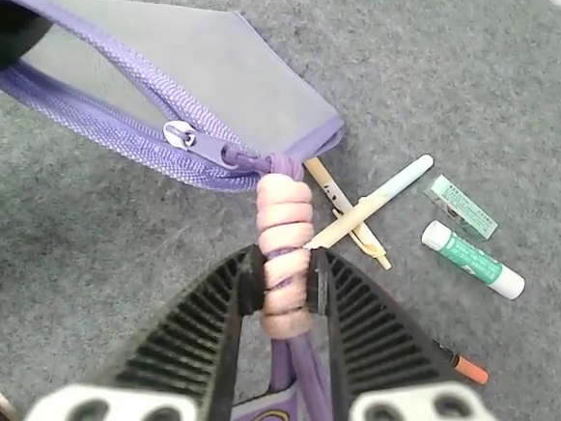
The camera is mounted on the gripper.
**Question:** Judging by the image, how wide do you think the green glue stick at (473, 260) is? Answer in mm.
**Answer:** Around 19 mm across.

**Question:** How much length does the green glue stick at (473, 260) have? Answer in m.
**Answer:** About 0.084 m, I think.

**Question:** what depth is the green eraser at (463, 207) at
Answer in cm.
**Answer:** Its depth is about 33.7 cm.

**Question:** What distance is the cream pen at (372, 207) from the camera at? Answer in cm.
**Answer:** Approximately 32.3 cm.

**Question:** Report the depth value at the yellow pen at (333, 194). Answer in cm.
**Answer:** 32.8 cm from the camera.

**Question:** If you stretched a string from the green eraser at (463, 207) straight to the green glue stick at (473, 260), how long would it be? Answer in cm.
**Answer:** Around 4.1 cm, point to point.

